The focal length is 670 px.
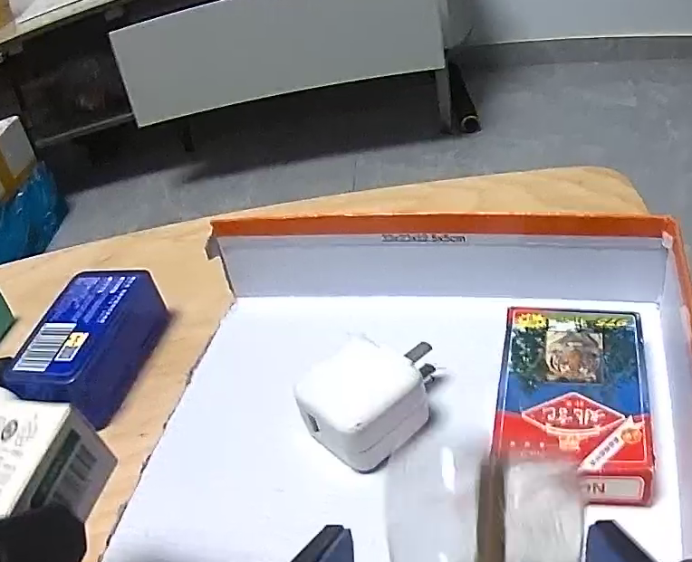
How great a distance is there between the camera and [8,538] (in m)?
0.133

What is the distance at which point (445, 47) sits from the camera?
1.185 metres

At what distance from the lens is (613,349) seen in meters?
0.249

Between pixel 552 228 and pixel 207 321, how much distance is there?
0.184 m

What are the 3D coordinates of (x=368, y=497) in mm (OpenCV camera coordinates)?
(7, 80, 242)

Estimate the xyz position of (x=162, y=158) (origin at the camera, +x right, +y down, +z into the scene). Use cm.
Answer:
(-44.0, -29.5, 155.4)

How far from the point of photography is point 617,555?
0.341 ft

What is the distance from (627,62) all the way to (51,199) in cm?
141.4

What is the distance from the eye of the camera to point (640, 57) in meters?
1.563

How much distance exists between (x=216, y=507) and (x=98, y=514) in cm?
5.9

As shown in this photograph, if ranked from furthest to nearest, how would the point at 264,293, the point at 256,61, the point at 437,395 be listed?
the point at 256,61 → the point at 264,293 → the point at 437,395

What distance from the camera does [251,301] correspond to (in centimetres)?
35.7

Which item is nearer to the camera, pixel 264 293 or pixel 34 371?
pixel 34 371

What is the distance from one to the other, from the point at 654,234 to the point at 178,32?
1077mm

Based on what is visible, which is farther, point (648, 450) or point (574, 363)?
point (574, 363)

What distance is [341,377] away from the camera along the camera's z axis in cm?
25.6

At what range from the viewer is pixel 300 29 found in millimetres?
1152
